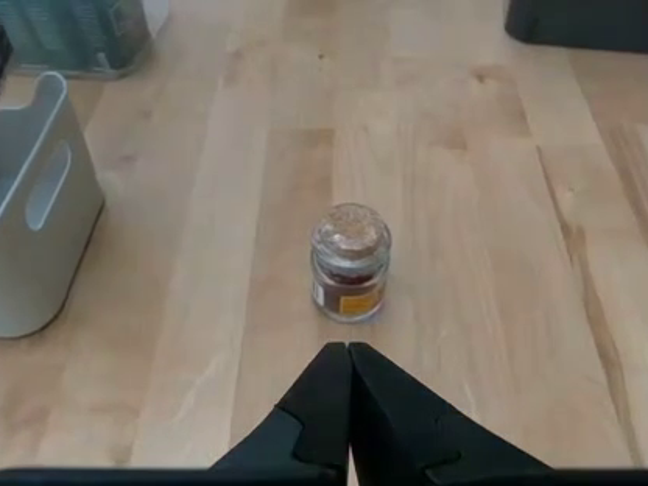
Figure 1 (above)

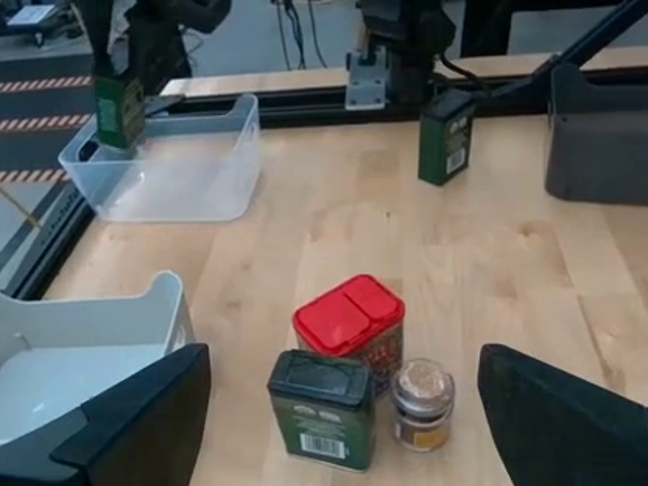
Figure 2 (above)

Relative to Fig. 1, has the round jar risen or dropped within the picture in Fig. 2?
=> dropped
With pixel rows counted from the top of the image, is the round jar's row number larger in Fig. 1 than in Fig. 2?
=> no
